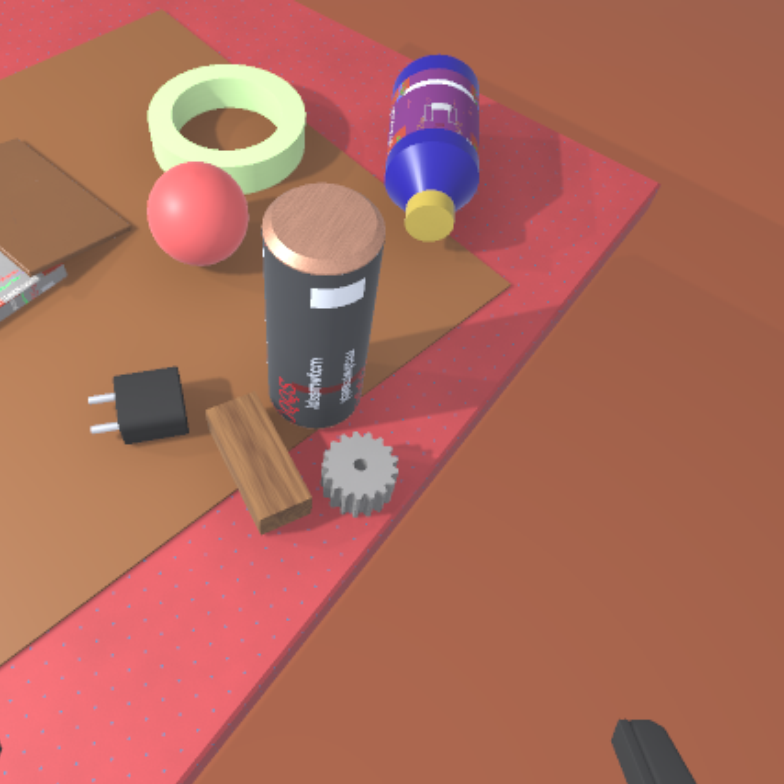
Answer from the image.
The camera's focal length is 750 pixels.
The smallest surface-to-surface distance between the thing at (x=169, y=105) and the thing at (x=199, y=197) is 0.02 m.
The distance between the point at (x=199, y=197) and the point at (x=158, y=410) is 0.13 m.
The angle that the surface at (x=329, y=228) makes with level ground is 0 degrees.
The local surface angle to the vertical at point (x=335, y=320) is 0 degrees.
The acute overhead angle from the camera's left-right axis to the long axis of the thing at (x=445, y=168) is 87 degrees.
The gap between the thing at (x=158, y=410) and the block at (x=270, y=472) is 0.01 m.
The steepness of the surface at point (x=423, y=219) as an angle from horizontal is 90 degrees.
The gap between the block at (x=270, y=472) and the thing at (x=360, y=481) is 0.01 m.
